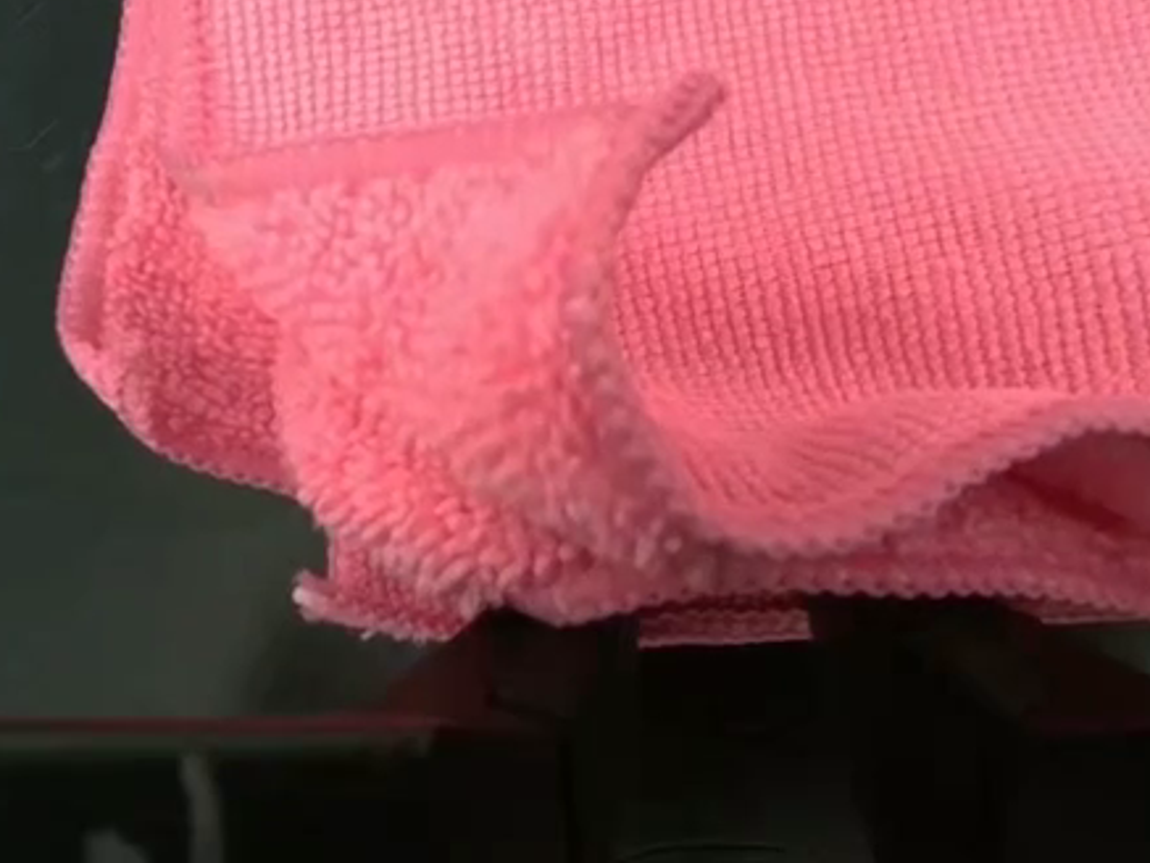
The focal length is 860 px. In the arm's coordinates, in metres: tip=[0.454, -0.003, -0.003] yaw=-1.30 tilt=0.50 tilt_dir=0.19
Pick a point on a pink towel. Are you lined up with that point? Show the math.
Pink towel: at (851, 259)
Going straight down, the gripper lands at: (725, 546)
Error right in the image ~ 0.015 m
Error up in the image ~ 0.034 m
Image right, in the arm's axes = (cos(yaw), sin(yaw)) = (cos(-1.30), sin(-1.30)) = (0.267, -0.964)
Image up, in the arm's axes = (-sin(yaw), cos(yaw)) = (0.964, 0.267)
Move = error right * image right + error up * image up = 0.015 * (0.267, -0.964) + 0.034 * (0.964, 0.267) = (0.037, -0.005) m
New position = tip + move = (0.454, -0.003) + (0.037, -0.005) = (0.491, -0.008) m
Distance to move = sqrt(0.037**2 + (-0.005)**2) = 0.037 m
Lined up (within 0.02 m)? 0.037 >= 0.02, so no
